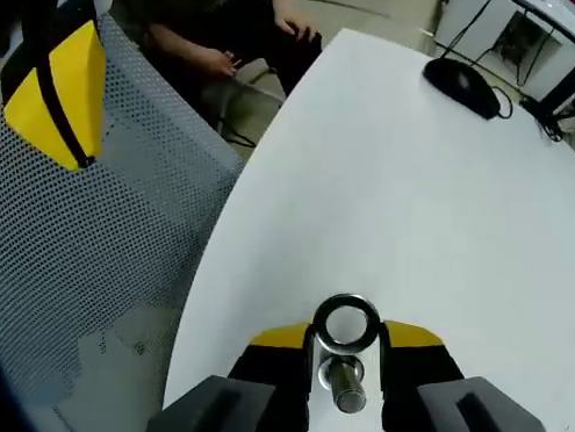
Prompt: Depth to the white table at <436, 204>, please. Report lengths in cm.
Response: 20.0 cm

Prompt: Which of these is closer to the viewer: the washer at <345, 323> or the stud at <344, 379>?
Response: the stud

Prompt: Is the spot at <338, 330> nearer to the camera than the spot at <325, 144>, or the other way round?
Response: the spot at <338, 330>

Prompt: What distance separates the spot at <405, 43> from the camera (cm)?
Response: 148.1 cm

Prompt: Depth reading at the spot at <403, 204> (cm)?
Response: 20.5 cm

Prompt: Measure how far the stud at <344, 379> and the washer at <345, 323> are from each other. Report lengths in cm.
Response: 5.9 cm

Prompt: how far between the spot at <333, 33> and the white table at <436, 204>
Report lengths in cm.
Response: 203.1 cm

